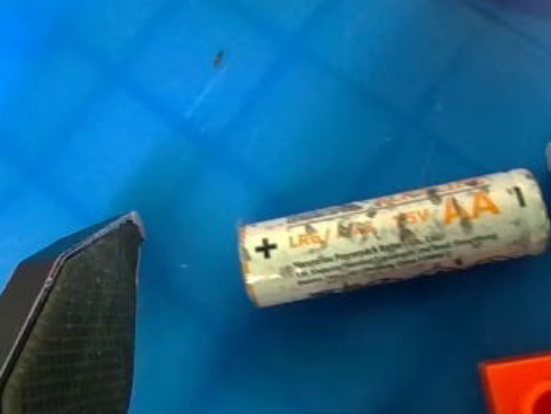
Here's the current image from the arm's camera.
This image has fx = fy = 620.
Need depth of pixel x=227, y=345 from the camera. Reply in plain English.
Along the camera's viewing axis, pixel x=227, y=345 is 11.2 centimeters out.
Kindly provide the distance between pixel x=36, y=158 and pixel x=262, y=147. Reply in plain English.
A string stretched from pixel x=36, y=158 to pixel x=262, y=147 would measure 4.6 centimeters.
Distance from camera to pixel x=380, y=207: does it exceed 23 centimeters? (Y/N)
N
